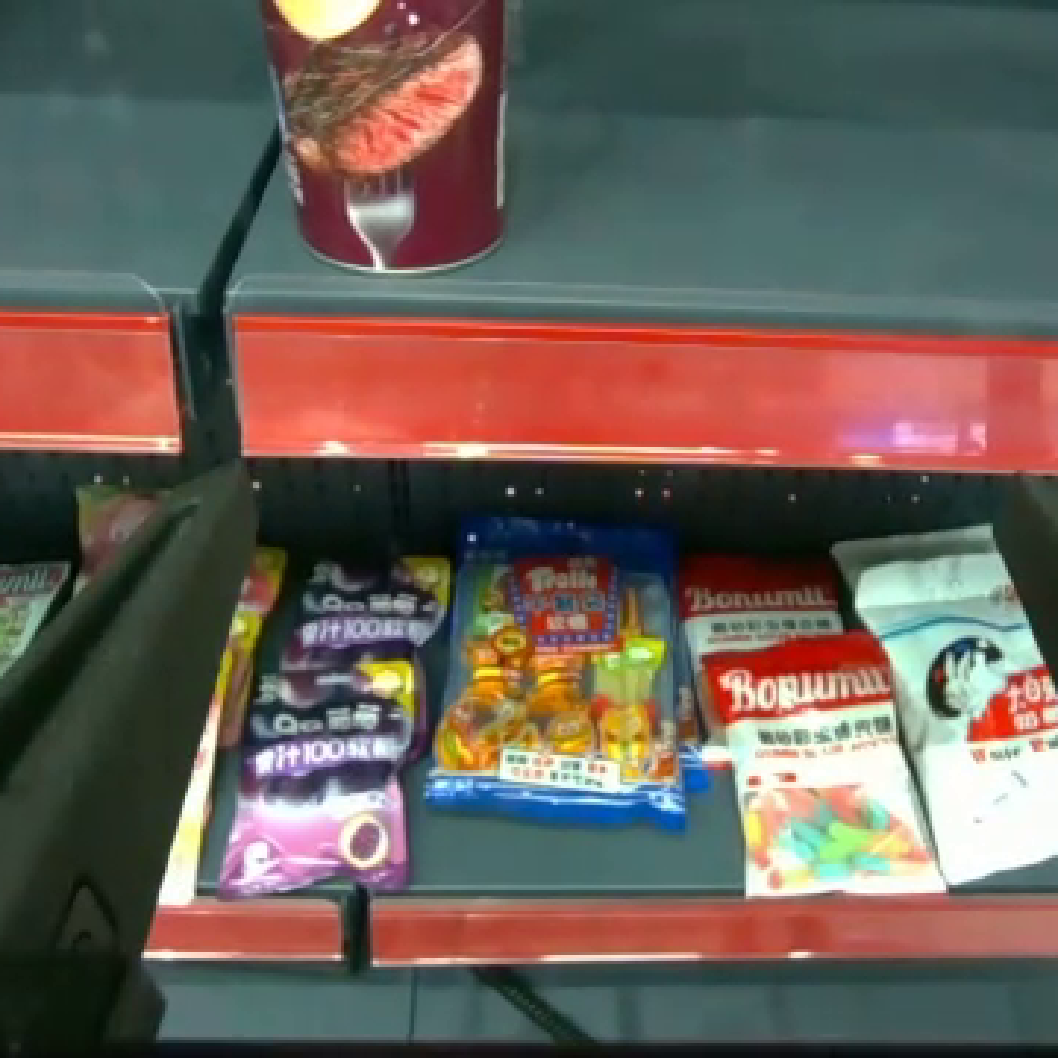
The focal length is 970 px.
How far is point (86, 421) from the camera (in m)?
0.280
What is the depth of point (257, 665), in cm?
66.0
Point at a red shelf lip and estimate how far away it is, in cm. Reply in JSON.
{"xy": [362, 386], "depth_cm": 27.3}
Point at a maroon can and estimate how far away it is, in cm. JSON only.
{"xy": [389, 63], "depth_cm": 24.1}
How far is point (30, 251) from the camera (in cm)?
28.2
